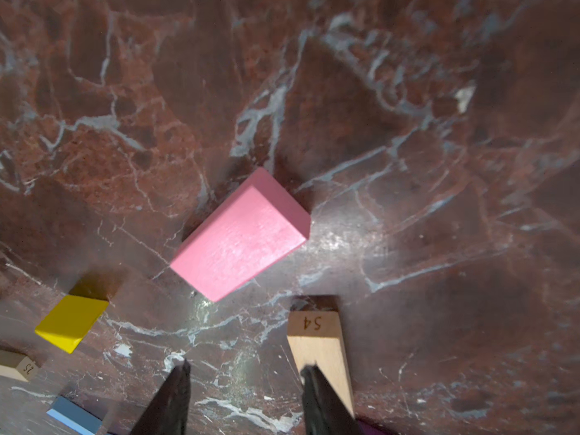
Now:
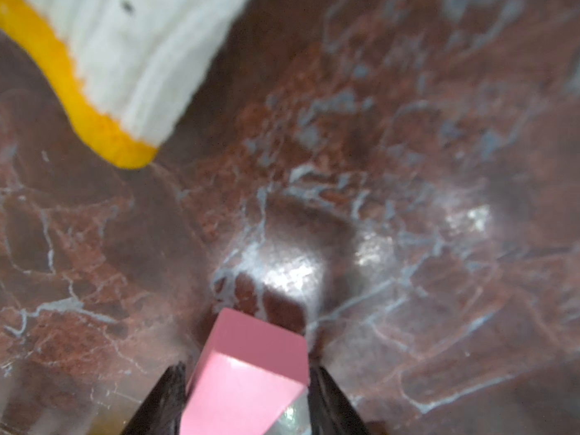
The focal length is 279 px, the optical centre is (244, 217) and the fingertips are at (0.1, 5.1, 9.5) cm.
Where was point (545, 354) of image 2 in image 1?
[478, 246]
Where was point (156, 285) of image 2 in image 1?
[189, 116]
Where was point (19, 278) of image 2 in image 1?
[69, 84]
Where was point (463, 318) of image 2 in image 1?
[427, 199]
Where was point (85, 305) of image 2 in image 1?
[121, 126]
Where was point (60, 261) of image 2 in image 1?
[112, 72]
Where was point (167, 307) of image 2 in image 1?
[192, 142]
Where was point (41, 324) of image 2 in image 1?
[75, 140]
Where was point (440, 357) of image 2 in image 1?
[399, 235]
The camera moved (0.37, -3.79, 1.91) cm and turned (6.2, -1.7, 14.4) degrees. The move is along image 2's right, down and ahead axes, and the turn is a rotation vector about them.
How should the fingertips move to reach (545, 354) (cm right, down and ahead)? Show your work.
In image 1: (478, 246)
Lens distortion: small
Without the rotation = (478, 246) rotated by (-6.2, 1.7, -14.4) degrees = (498, 215)
Parallax in y = 215 - 354 = -139 px
Pixels from centre = 215 - 217 = -2 px
Depth = (focal length * move down - pixels from centre * move ahead) / parallax = (279 * (-3.79) - (-2) * 1.91) / (-139) = (-1057.41 - (-3.82)) / (-139) = -1053.59 / (-139) = 7.6 cm
Right of the camera ~ 8.3 cm
Down from the camera ~ 3.5 cm
From the fingertips = (right, down, depth) - fingertips = (8.3, 3.5, 7.6) - (0.1, 5.1, 9.5) = (8.2, -1.6, -1.9) cm
Between the fingers? no
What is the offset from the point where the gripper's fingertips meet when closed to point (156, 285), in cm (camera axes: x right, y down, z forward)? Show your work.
In image 1: (189, 116)
Lens distortion: small, but non-square pixels can throw off triangulation
Estimated depth ~ 8.8 cm
Right of the camera = (x - centre x) * depth / focal length = (156 - 244) * 8.8 / 279 = -2.8 cm
Down from the camera = (y - centre y) * depth / focal length = (285 - 217) * 8.8 / 279 = 2.1 cm
From the fingertips = (right, down, depth) - fingertips = (-2.8, 2.1, 8.8) - (0.1, 5.1, 9.5) = (-2.9, -3.0, -0.7) cm
Between the fingers? no
